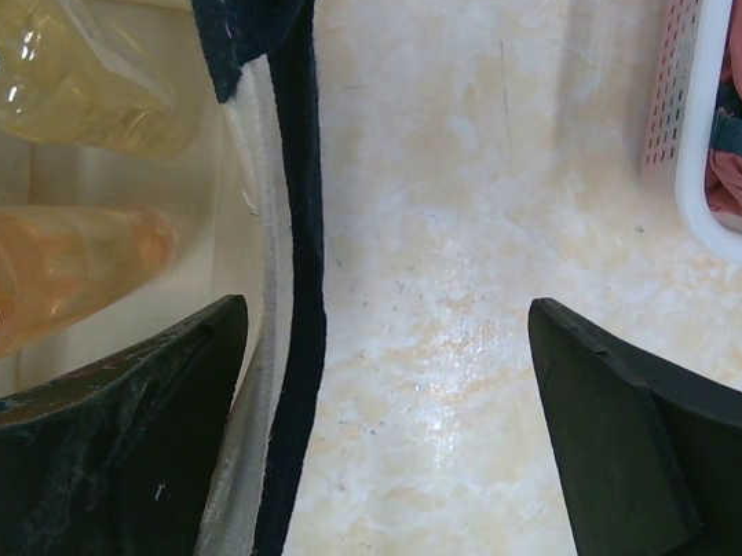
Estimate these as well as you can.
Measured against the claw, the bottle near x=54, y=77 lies left.
